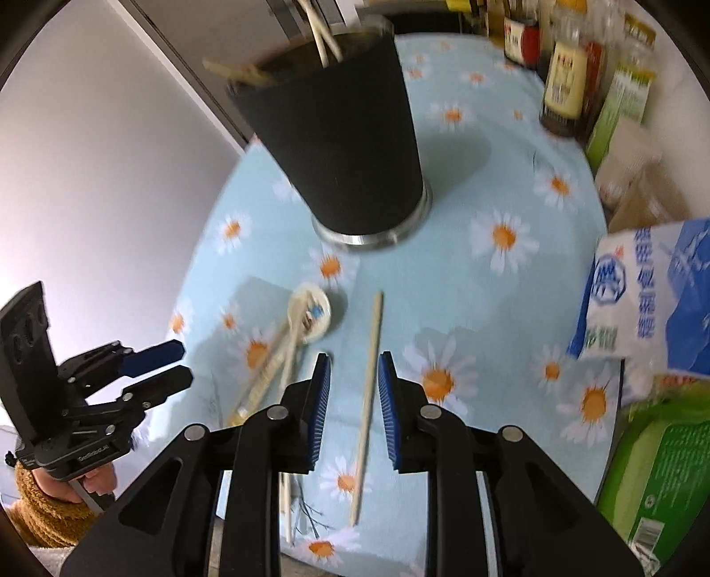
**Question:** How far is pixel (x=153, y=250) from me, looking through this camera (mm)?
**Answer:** It's 1116 millimetres away.

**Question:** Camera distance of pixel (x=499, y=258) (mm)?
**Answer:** Approximately 199 millimetres.

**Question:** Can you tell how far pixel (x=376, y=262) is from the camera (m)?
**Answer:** Maybe 0.231 metres.

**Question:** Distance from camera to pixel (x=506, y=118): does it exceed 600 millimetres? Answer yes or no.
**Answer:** no

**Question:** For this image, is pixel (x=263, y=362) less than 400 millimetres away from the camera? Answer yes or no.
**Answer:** yes

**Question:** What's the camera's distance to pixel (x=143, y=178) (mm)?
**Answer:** It's about 964 millimetres away.

